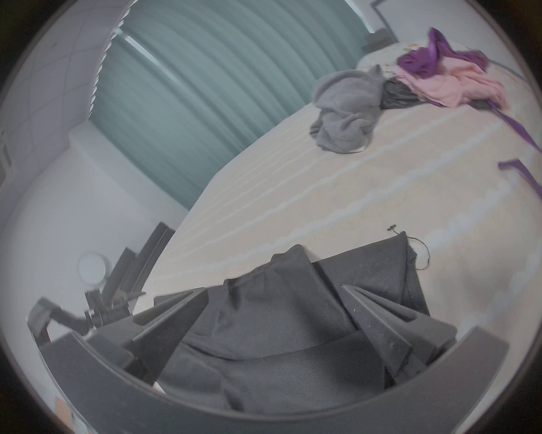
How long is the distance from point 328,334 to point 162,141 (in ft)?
7.424

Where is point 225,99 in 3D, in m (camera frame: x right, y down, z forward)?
(-0.427, -1.123, 1.132)

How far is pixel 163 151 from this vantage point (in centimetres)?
158.7

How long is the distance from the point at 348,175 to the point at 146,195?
8.836ft

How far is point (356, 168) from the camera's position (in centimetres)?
19.4

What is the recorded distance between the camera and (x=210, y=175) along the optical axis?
1817mm

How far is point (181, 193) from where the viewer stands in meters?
2.130

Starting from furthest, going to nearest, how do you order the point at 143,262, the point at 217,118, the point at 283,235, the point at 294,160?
1. the point at 143,262
2. the point at 217,118
3. the point at 294,160
4. the point at 283,235

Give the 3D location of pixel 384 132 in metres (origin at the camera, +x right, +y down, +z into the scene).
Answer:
(0.204, -0.153, 0.198)

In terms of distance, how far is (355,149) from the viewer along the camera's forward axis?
211 mm

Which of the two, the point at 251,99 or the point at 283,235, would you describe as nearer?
the point at 283,235

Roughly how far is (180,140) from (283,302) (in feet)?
6.622

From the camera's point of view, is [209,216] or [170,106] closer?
[209,216]

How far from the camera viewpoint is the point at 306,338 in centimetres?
9.0

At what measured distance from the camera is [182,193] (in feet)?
6.954

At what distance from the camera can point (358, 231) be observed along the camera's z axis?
0.138 meters

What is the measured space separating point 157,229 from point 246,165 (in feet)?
6.883

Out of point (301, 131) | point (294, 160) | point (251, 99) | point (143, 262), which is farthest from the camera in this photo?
point (143, 262)

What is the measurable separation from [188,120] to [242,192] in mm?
1521

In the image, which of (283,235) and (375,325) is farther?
(283,235)

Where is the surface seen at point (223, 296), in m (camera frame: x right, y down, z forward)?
(-0.066, 0.110, 0.184)

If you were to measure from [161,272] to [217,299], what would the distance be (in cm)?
58.0

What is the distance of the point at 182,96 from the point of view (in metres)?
1.094
